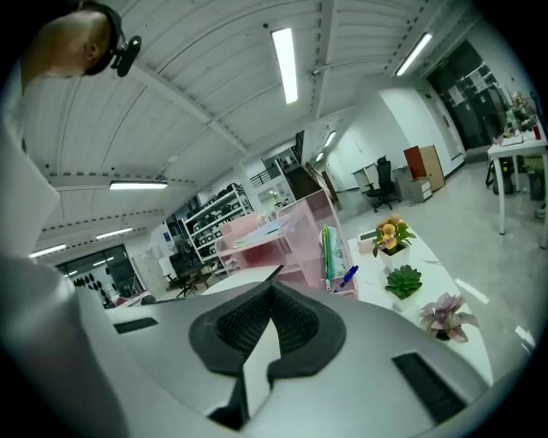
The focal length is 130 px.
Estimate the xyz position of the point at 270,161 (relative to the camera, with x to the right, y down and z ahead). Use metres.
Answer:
(-0.158, -2.245, 4.919)

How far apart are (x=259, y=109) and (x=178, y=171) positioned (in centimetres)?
236.4

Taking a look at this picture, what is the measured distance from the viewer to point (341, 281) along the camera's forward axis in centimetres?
28.0

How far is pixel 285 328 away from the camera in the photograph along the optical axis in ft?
0.267

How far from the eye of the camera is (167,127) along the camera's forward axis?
1.407 m

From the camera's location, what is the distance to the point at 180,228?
447.9cm

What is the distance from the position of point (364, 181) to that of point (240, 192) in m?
3.785

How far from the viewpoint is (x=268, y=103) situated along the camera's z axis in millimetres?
2013

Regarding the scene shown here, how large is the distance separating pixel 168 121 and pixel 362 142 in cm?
468.6

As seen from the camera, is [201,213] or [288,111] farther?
[201,213]

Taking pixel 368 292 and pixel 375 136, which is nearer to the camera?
pixel 368 292

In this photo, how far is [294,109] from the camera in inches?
96.50

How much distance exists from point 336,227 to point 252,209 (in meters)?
3.140

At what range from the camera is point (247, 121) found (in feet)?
7.474

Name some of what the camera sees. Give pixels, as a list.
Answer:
- organizer (295,236)

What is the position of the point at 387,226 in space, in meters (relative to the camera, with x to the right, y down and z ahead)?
(0.291, 0.023, 0.269)

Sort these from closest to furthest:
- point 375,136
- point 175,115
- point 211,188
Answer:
point 175,115 < point 375,136 < point 211,188

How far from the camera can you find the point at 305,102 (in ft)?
7.440
